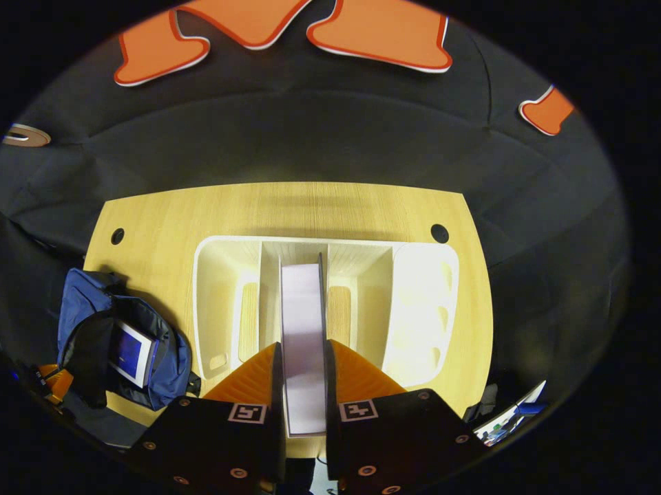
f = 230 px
Out of the spot at pixel (258, 217) and the spot at pixel (308, 132), which one is the farther away?
a) the spot at pixel (308, 132) b) the spot at pixel (258, 217)
=> b
Is the spot at pixel (288, 252) more remote from the camera than the spot at pixel (290, 333)?
a) Yes b) No
=> a
dist the spot at pixel (258, 217) to the spot at pixel (456, 240)?
a) 77.1 cm b) 48.7 cm
=> b
Where along the depth axis is the spot at pixel (221, 271), counting from the camera?
a) 7.0 cm b) 14.8 cm c) 66.8 cm d) 31.5 cm
=> d
I want to know how far the spot at pixel (221, 271) is from the spot at pixel (288, 252).
a) 12.8 cm b) 5.9 cm c) 27.5 cm
=> a
The spot at pixel (456, 240) is how far from the camera?
a) 50.5 cm b) 76.5 cm
=> a
